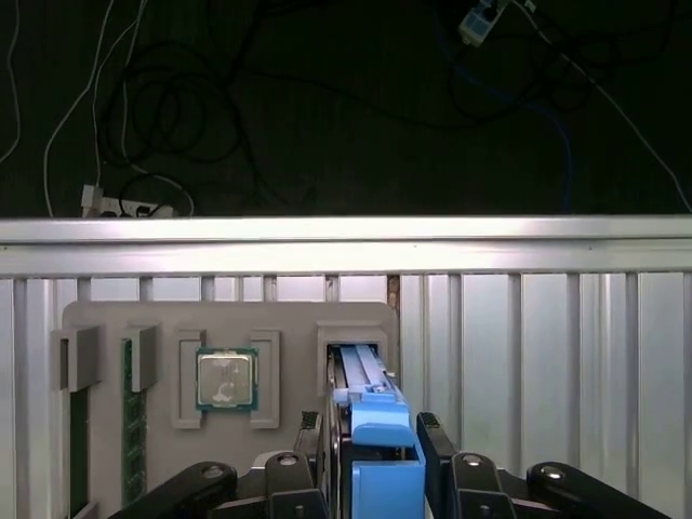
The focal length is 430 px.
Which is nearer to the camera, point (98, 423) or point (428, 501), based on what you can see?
point (428, 501)

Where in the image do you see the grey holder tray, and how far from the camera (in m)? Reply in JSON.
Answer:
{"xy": [109, 317], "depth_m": 0.264}

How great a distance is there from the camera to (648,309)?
0.282 metres

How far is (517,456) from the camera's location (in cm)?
28.0

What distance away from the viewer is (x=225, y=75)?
1.096 m

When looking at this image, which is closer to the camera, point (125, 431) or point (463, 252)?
point (125, 431)

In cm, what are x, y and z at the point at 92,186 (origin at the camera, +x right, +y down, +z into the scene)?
(-64.0, -19.9, 107.0)

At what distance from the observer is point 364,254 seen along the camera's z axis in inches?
10.91

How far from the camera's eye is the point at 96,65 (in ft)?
3.608

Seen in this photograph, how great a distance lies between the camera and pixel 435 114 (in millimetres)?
1106

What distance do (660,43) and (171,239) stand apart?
4.554ft

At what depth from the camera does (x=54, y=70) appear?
1.100 m

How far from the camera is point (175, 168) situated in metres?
1.096

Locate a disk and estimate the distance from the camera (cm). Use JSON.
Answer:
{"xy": [366, 377], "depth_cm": 17.0}

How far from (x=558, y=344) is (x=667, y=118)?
1.195 meters

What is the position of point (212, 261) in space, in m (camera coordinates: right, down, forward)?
(-0.086, -0.003, 0.274)

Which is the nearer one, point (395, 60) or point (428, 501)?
point (428, 501)

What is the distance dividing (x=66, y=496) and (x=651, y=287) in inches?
15.43

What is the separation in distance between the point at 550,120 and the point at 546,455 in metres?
1.057
